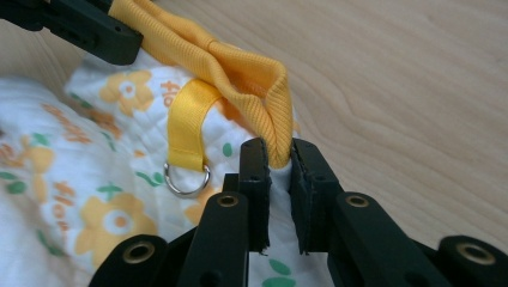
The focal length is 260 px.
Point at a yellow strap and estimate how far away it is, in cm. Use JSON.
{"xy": [198, 95], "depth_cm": 9.9}
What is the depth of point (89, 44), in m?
0.110
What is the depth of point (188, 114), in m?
0.099
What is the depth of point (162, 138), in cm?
11.0
